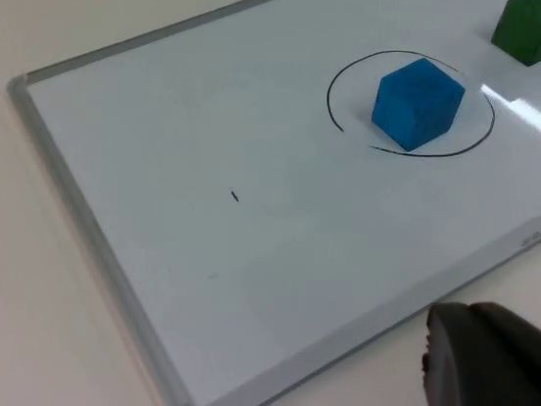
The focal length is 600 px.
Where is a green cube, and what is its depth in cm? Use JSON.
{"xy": [517, 32], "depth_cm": 58.0}
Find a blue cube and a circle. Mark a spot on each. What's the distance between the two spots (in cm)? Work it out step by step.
Blue cube: pixel (418, 102), depth ~ 48.2 cm
Circle: pixel (352, 91), depth ~ 56.8 cm
Offset in the image plane ~ 4.1 cm
Depth offset = 56.8 - 48.2 = 8.6 cm
Total distance = sqrt(offset in the image plane**2 + depth offset**2) = sqrt(4.1**2 + 8.6**2) = 9.5 cm
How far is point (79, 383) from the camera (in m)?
0.388
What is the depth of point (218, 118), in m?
0.548
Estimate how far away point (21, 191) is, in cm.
49.5
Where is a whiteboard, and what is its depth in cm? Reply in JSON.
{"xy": [265, 234], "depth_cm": 46.2}
